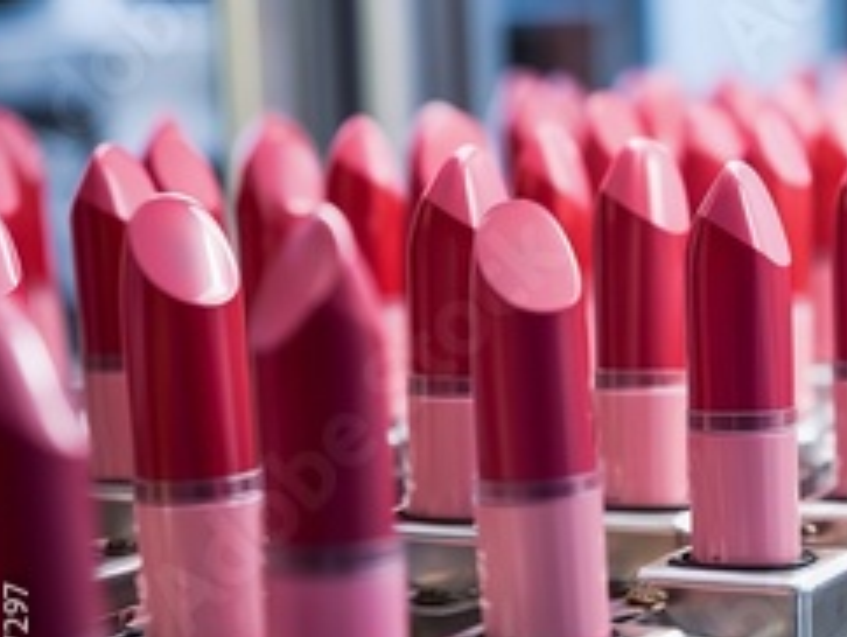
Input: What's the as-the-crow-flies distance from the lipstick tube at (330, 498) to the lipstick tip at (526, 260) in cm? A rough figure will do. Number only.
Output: 4
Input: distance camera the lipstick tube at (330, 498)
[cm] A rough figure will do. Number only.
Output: 32
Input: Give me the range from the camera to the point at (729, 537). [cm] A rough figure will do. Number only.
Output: 38
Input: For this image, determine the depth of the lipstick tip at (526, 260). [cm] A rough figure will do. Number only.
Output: 35
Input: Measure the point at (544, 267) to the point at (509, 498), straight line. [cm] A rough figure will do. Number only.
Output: 2
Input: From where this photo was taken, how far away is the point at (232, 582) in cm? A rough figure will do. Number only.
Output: 35
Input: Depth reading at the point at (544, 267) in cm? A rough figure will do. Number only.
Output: 35
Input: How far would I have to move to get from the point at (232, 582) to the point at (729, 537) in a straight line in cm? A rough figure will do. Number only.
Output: 6
